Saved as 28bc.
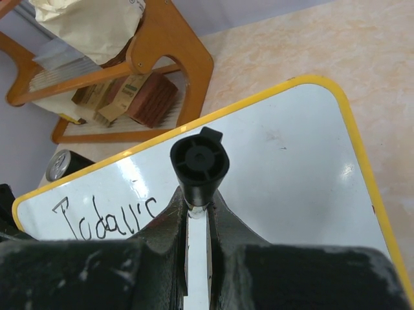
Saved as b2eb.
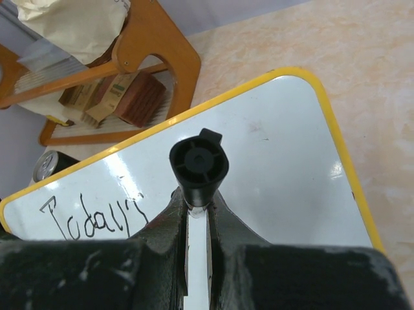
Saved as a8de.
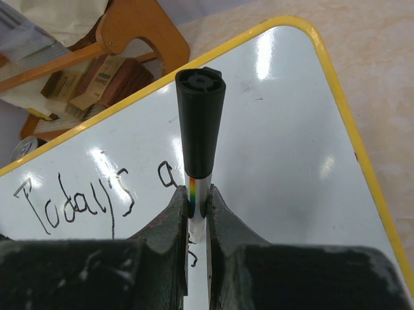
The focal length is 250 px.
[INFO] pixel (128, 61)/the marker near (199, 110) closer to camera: the marker near (199, 110)
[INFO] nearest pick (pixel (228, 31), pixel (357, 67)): pixel (357, 67)
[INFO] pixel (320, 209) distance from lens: 177 mm
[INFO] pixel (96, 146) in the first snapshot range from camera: 614 mm
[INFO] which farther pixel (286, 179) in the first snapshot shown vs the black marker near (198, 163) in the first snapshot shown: pixel (286, 179) in the first snapshot shown
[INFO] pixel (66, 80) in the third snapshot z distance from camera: 573 mm
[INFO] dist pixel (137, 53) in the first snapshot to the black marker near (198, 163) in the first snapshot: 333 mm
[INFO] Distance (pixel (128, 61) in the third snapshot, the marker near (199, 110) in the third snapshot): 447 mm
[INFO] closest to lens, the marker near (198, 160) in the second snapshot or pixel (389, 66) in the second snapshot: the marker near (198, 160) in the second snapshot
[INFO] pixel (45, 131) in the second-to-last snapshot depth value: 715 mm
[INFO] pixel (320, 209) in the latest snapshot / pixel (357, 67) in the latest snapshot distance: 251 mm
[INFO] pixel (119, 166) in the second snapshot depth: 222 mm
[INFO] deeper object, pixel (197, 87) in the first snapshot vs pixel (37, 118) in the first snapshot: pixel (37, 118) in the first snapshot
